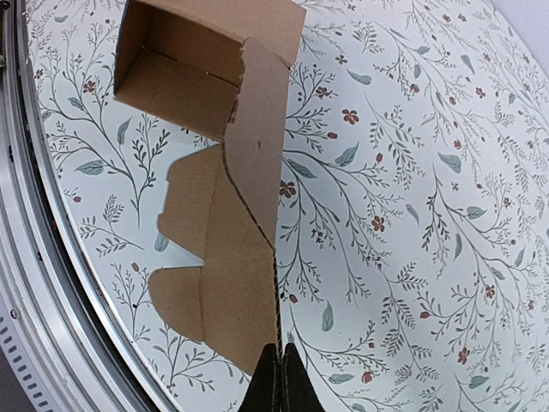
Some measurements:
Operator: The surface at x=387, y=148 — depth? In meters, please.
Robot: 0.265
Operator: Tell me the distance from the viewpoint to the surface at x=92, y=308. In meters, please.
Robot: 0.229
Operator: Range to the surface at x=96, y=266? In meters, please.
Robot: 0.223
Operator: Taking the surface at x=122, y=187 as the reference, how far behind it is the surface at x=491, y=124 in depth? In meters, please.
Robot: 0.050
Operator: Find the distance between the surface at x=318, y=387 and the camera. In meters, please.
Robot: 0.224
Operator: Between the surface at x=96, y=266 and the surface at x=122, y=187, how far is it? In meters, please.
Robot: 0.075
Operator: Calculate the distance from the surface at x=387, y=148 to the surface at x=491, y=124. In meters, please.
Robot: 0.168
